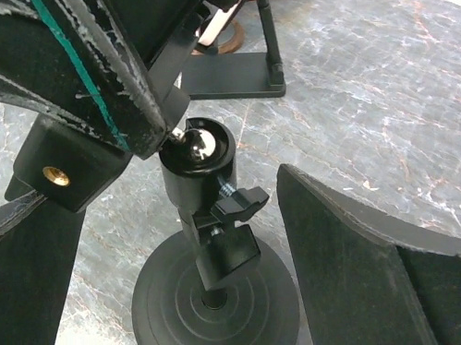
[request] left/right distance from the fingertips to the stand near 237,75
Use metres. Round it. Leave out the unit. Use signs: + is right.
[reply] +0.06
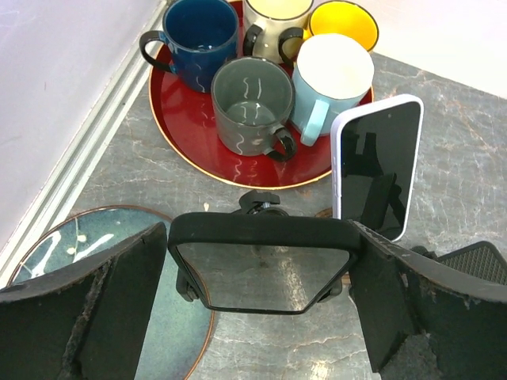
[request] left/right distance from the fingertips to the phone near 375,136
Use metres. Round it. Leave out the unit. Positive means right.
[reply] +0.09
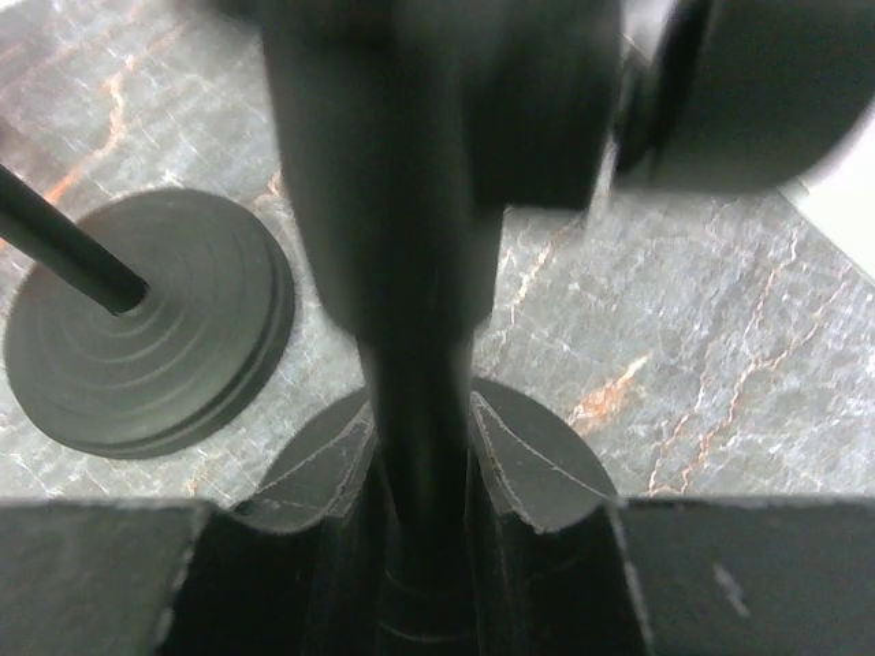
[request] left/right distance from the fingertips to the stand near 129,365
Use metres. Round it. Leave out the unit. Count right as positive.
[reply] -0.11
